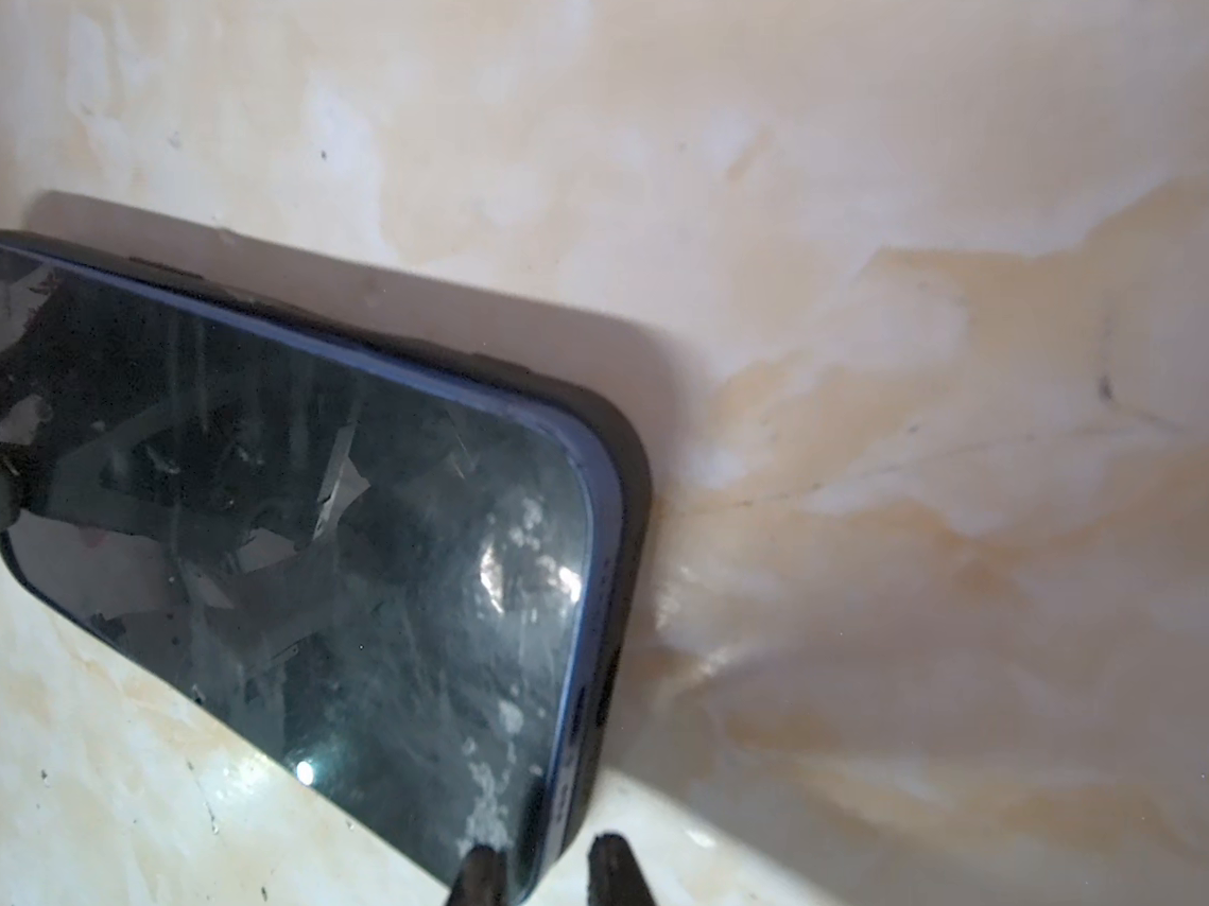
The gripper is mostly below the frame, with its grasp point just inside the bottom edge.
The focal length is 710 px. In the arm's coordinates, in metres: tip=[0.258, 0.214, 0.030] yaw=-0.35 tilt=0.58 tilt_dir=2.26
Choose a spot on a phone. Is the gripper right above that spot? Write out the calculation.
Phone: at (334, 518)
Going straight down, the gripper lands at: (552, 851)
Offset right in the image ≈ -0.036 m
Offset up in the image ≈ 0.041 m
Image right, in the arm's axes = (cos(yaw), sin(yaw)) = (cos(-0.35), sin(-0.35)) = (0.939, -0.343)
Image up, in the arm's axes = (-sin(yaw), cos(yaw)) = (0.343, 0.939)
Move = offset right × image right + offset up × image up = -0.036 × (0.939, -0.343) + 0.041 × (0.343, 0.939) = (-0.020, 0.051) m
Target = tip + move = (0.258, 0.214) + (-0.020, 0.051) = (0.238, 0.265) m
Length of the move = √((-0.020)² + 0.051²) = 0.055 m
Lined up (within 0.02 m)? 0.055 ≥ 0.02, so no
